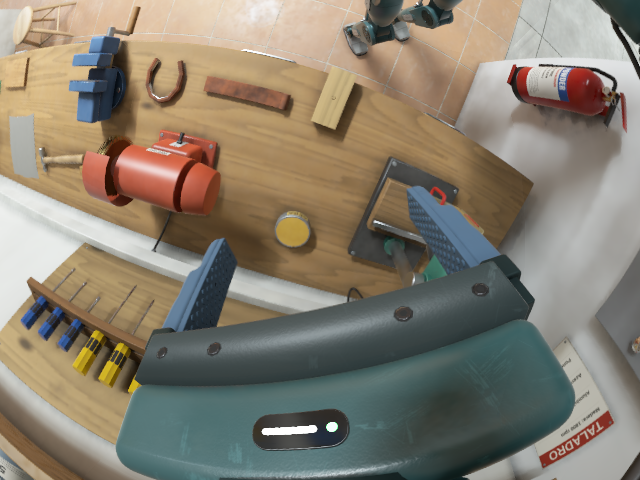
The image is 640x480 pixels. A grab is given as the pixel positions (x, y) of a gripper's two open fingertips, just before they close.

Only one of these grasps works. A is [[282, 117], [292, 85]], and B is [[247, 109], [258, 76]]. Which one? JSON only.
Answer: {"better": "B", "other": "off_balance"}

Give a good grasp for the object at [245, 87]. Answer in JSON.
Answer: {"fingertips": [[241, 104], [248, 79]]}

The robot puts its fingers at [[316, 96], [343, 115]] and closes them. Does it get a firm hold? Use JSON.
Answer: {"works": true}

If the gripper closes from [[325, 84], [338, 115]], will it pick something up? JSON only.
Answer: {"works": false, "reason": "too_narrow"}

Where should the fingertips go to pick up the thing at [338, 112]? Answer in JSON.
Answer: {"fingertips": [[317, 91], [348, 103]]}

